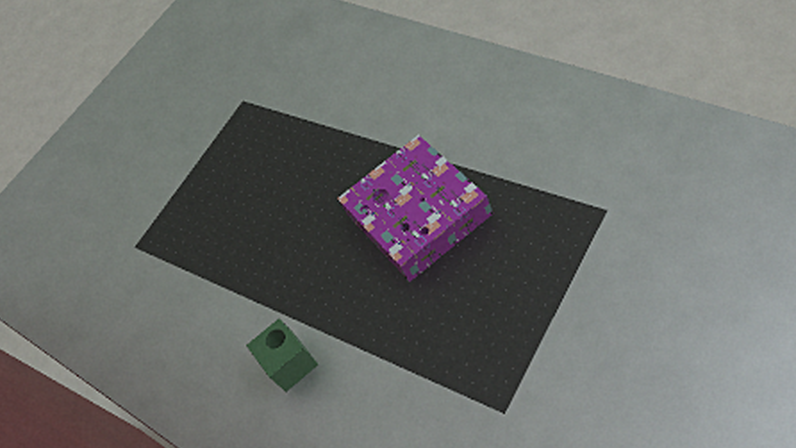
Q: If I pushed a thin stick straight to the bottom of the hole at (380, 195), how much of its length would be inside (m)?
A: 0.01
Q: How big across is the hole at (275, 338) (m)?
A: 0.03
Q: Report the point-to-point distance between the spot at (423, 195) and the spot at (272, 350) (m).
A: 0.30
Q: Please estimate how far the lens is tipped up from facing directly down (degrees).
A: 37
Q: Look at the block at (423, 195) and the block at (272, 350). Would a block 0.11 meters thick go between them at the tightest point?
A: Yes
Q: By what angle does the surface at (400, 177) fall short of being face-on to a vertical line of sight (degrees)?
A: 0
